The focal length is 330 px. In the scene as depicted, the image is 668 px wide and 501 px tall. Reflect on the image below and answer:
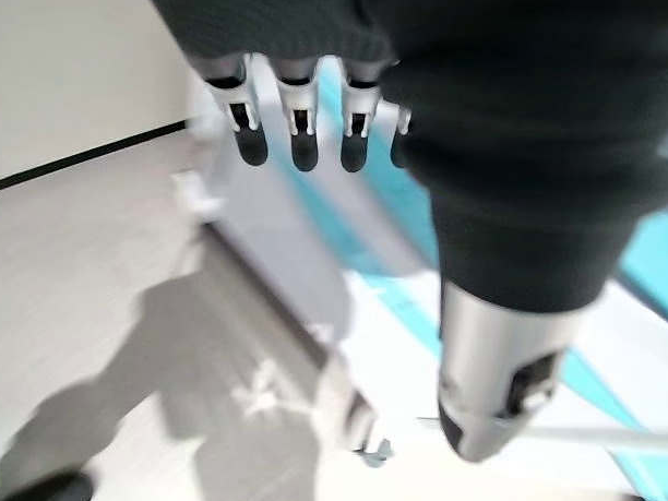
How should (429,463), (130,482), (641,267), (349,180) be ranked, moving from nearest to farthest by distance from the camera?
(641,267), (349,180), (130,482), (429,463)

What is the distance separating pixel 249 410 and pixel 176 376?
5.56 inches

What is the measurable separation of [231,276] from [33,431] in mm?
367

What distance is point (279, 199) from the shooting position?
0.39m

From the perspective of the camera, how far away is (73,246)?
574 mm

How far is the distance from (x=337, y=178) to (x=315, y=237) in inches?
3.46

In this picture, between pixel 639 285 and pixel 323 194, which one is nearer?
pixel 639 285

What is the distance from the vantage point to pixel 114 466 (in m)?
0.46

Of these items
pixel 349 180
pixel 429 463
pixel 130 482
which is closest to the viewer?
pixel 349 180

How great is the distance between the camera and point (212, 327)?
0.61 m

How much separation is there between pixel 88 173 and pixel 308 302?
0.49 metres

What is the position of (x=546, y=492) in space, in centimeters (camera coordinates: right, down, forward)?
(51.9, 59.3, 78.1)

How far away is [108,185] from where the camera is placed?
2.093 feet

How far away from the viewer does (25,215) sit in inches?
22.23

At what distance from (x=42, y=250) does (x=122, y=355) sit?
22.0 centimetres

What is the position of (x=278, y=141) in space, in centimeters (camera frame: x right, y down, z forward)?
(-5.5, -10.9, 34.6)

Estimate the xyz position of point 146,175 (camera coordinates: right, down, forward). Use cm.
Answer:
(-37.0, -14.7, 67.3)

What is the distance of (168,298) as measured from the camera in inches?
23.60

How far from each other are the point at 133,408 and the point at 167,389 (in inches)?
2.08

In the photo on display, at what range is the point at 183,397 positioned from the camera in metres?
0.54

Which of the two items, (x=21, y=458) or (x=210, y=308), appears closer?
(x=21, y=458)

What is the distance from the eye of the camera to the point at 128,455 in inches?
18.79

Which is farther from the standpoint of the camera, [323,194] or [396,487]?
[396,487]
